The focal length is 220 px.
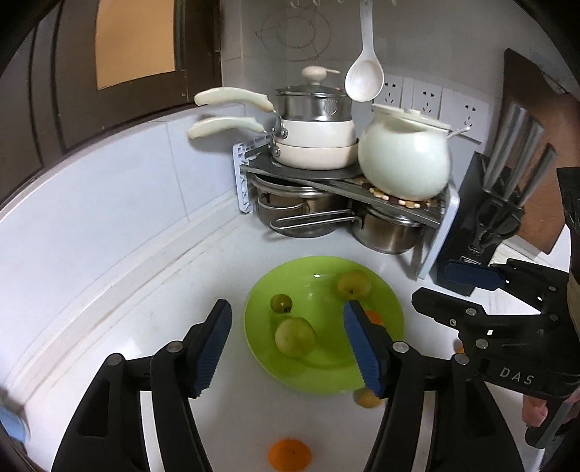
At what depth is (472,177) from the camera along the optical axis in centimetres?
25.0

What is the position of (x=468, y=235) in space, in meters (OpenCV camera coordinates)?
(0.287, -0.018, 0.269)

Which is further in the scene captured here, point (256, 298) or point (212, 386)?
point (256, 298)

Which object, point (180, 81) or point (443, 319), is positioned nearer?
point (443, 319)

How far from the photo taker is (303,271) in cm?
35.7

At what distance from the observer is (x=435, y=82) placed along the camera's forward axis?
0.280 m

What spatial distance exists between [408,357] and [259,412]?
21.6 centimetres

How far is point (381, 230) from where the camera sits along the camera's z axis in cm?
37.9

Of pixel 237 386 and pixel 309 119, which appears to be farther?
pixel 309 119

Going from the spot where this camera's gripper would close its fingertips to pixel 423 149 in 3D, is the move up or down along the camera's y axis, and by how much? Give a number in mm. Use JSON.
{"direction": "up", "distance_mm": 161}

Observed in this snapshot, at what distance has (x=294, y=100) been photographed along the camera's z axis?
0.316m

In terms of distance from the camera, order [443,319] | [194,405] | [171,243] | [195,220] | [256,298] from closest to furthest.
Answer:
1. [443,319]
2. [194,405]
3. [256,298]
4. [171,243]
5. [195,220]

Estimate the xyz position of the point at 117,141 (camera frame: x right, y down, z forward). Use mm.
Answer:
(-249, -155, 229)

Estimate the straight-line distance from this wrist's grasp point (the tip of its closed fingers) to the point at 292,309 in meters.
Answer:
0.190

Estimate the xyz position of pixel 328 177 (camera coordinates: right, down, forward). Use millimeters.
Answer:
(66, -114, 349)

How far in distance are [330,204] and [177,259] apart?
0.310m

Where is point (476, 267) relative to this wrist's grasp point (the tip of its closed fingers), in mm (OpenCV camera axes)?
(152, -18, 0)

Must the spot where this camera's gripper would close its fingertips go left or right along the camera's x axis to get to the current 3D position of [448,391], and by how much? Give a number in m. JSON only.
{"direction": "right", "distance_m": 0.056}

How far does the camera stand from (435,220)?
271 millimetres

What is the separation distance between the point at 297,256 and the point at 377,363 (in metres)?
0.338

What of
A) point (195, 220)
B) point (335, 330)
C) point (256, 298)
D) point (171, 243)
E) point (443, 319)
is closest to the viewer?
point (443, 319)

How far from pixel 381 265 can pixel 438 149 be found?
228 mm

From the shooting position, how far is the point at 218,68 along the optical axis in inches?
14.16

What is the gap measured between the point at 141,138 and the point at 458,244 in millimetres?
529

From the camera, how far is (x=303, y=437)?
0.179 meters

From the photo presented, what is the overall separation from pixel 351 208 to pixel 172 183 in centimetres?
33.5

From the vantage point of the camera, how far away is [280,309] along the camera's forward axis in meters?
0.291
